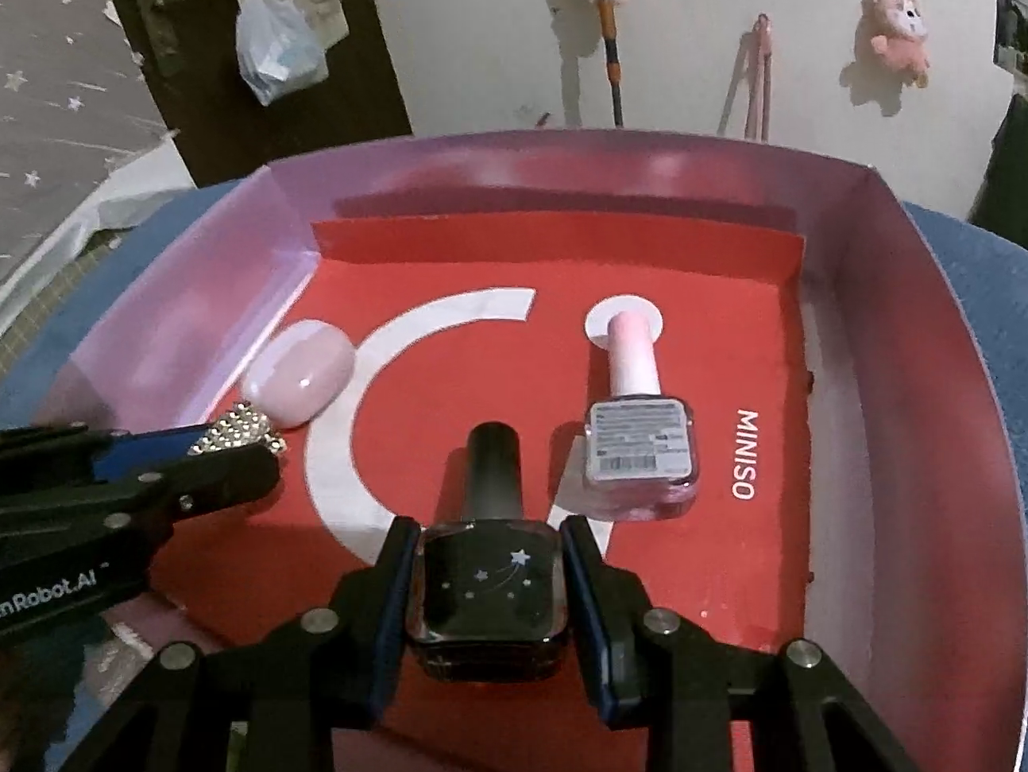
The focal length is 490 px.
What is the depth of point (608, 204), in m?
0.201
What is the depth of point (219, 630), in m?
0.143
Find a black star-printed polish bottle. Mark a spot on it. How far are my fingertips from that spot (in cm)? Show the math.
Where the fingertips would meet: pixel (491, 541), depth ≈ 12.9 cm
Black star-printed polish bottle: pixel (491, 587), depth ≈ 9.8 cm
Ahead = object depth − fingertip depth = 9.8 − 12.9 = -3.1 cm
Right of the fingertips ≈ 0.0 cm
Down from the fingertips ≈ 0.2 cm
Total distance = √(ahead² + right² + down²) = √((-3.1)² + 0.0² + 0.2²) = 3.1 cm
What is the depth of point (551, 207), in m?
0.213
